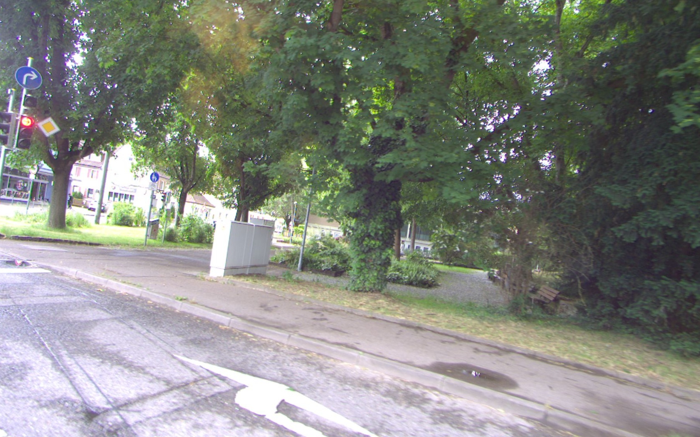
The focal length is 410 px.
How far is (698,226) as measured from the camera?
652 cm

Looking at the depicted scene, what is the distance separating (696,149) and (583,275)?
439 centimetres

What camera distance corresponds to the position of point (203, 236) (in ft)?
75.0

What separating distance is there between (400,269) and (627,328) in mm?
9354

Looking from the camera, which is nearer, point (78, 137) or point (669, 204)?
point (669, 204)

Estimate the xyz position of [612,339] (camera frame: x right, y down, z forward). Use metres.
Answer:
(5.15, 2.29, 8.10)

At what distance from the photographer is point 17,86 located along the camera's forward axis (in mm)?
13489

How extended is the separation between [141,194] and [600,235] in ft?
186

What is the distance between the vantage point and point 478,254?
8.22 meters

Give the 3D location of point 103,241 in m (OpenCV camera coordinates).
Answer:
(-9.17, 0.83, 15.09)

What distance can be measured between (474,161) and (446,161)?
685mm

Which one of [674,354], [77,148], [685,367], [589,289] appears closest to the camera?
[685,367]

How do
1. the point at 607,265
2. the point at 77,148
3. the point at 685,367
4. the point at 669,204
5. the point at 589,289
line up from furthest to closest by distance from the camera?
1. the point at 77,148
2. the point at 589,289
3. the point at 607,265
4. the point at 669,204
5. the point at 685,367

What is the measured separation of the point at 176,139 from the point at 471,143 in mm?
25828

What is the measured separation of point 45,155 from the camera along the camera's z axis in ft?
49.3

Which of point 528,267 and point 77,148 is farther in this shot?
point 77,148

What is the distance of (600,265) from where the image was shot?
8.87 m

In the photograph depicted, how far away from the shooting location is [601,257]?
899cm

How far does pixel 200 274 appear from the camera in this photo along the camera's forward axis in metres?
9.96

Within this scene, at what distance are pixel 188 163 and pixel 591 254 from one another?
29.4m

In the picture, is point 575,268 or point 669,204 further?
point 575,268

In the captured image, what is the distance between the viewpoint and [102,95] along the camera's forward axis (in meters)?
12.8

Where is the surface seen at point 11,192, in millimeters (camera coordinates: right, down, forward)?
(-33106, -2391, 39524)
